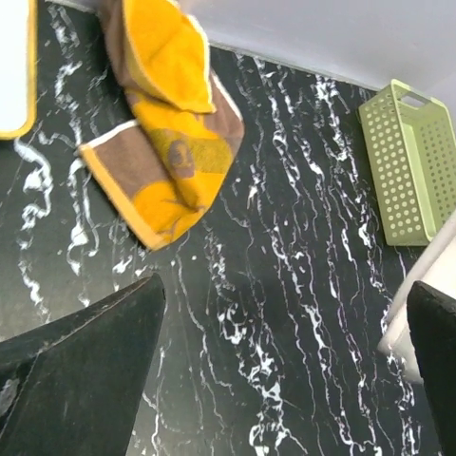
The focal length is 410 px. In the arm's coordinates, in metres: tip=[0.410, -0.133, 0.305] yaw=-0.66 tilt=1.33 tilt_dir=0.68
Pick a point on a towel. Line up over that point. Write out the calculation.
Towel: at (160, 161)
Where the gripper would land: (54, 341)
Error right in the image ≈ 0.065 m
Error up in the image ≈ 0.196 m
Image right, in the arm's axes = (cos(yaw), sin(yaw)) = (cos(-0.66), sin(-0.66)) = (0.790, -0.613)
Image up, in the arm's axes = (-sin(yaw), cos(yaw)) = (0.613, 0.790)
Move = error right * image right + error up * image up = 0.065 * (0.790, -0.613) + 0.196 * (0.613, 0.790) = (0.171, 0.115) m
Goal = tip + move = (0.410, -0.133) + (0.171, 0.115) = (0.581, -0.018) m
Length of the move = sqrt(0.171^2 + 0.115^2) = 0.206 m
Lined up already (within 0.02 m)? 0.206 >= 0.02, so no
